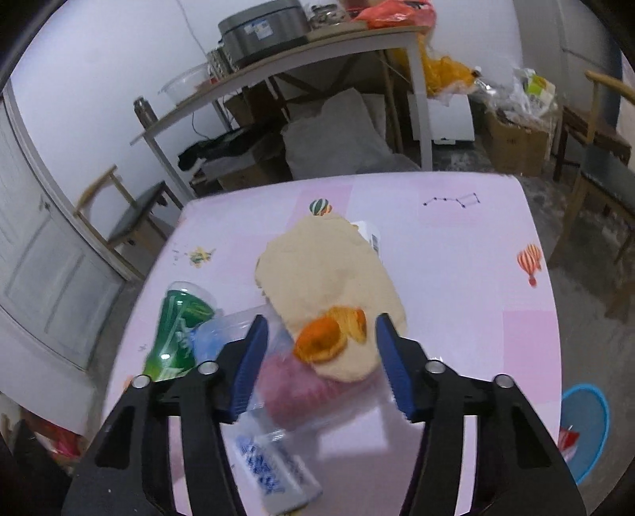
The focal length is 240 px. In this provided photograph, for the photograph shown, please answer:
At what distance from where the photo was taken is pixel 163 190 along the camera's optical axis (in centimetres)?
109.1

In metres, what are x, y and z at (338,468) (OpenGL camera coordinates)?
(0.013, -0.171, -0.148)

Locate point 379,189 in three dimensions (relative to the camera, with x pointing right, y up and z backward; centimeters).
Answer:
(8.4, 10.6, -34.5)

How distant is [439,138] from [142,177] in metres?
1.820

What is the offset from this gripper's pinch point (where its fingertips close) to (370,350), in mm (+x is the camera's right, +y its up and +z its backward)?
(29, -20, -16)

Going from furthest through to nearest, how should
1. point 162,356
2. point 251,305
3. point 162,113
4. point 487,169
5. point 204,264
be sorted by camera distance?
point 162,113
point 487,169
point 204,264
point 251,305
point 162,356

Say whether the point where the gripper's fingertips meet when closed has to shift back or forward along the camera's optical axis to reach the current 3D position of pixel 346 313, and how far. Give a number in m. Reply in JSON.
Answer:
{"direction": "forward", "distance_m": 0.029}

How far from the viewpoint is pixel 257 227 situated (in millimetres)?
390

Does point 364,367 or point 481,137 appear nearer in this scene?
point 364,367

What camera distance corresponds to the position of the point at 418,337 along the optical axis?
20.4 cm

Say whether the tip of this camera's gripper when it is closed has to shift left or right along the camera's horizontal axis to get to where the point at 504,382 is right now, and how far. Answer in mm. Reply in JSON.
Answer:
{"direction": "right", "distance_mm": 60}

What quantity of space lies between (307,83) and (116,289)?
6.281ft

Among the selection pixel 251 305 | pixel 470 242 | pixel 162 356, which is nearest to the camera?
pixel 162 356

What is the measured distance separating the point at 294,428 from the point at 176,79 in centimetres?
121.5

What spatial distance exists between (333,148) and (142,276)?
4.236 ft

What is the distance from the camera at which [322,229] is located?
0.221 m

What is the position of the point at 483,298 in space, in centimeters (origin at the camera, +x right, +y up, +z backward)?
(15.9, -3.7, -20.2)

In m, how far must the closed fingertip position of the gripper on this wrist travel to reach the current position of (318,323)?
0.013

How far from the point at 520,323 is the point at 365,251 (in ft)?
0.560

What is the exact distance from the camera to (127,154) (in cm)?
105.8

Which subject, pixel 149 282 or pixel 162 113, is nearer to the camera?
pixel 149 282

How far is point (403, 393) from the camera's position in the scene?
2.76 inches

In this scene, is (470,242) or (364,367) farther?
(470,242)

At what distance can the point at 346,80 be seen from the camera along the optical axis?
3.855 feet

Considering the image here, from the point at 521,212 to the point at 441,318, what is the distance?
0.192 metres

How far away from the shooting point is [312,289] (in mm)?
175

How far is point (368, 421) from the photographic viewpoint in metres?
0.170
